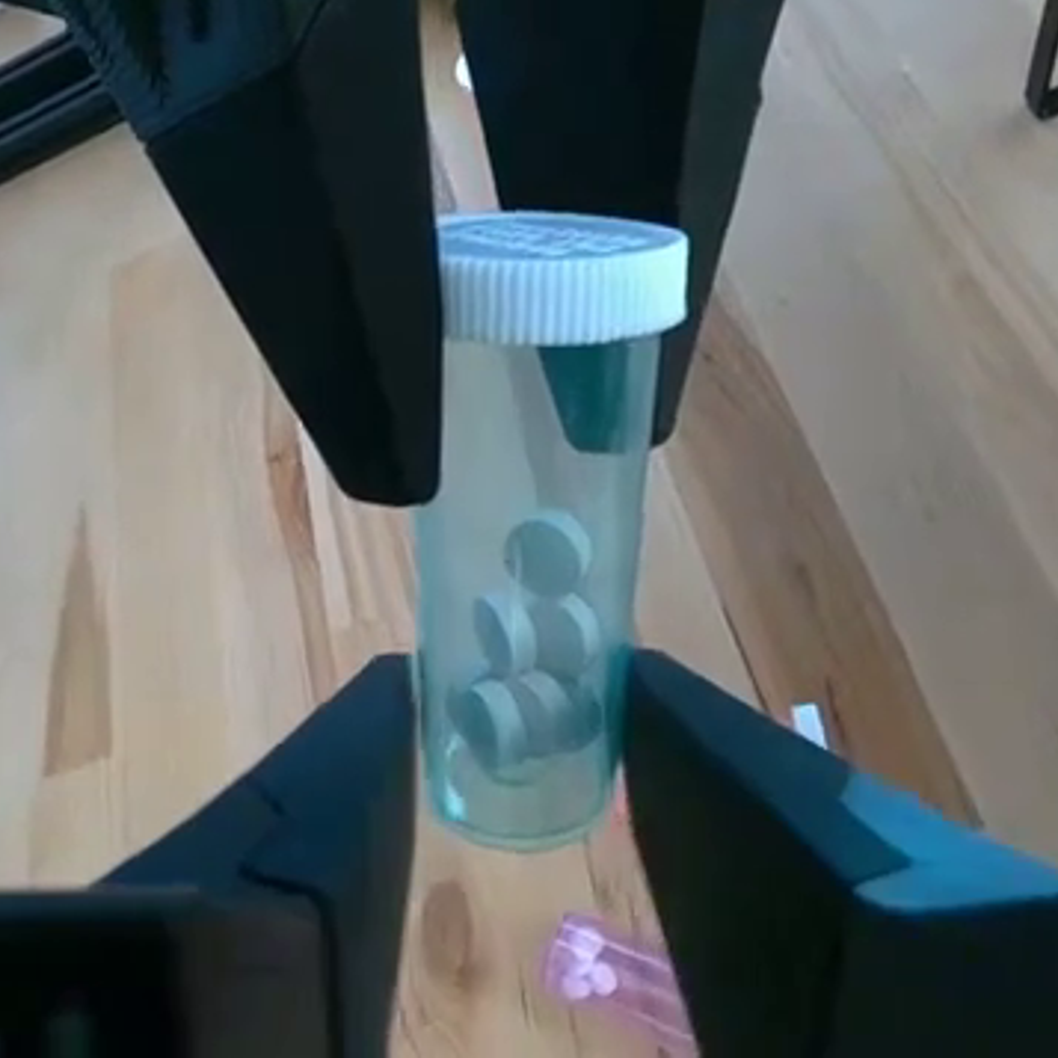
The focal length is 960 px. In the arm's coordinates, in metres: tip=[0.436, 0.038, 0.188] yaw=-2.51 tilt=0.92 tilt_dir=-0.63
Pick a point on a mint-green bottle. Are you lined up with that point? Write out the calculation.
Mint-green bottle: pixel (529, 555)
Where the gripper would land if lowered straight down: (534, 687)
Offset right in the picture ≈ 0.006 m
Offset up in the picture ≈ 0.006 m
Picture right, in the arm's axes = (cos(yaw), sin(yaw)) = (cos(-2.51), sin(-2.51)) = (-0.807, -0.590)
Picture up, in the arm's axes = (-sin(yaw), cos(yaw)) = (0.590, -0.807)
Move = offset right × picture right + offset up × picture up = 0.006 × (-0.807, -0.590) + 0.006 × (0.590, -0.807) = (-0.001, -0.008) m
Goal = tip + move = (0.436, 0.038) + (-0.001, -0.008) = (0.435, 0.030) m
Distance to move = √((-0.001)² + (-0.008)²) = 0.008 m
Lined up (within 0.02 m)? 0.008 < 0.02, so yes
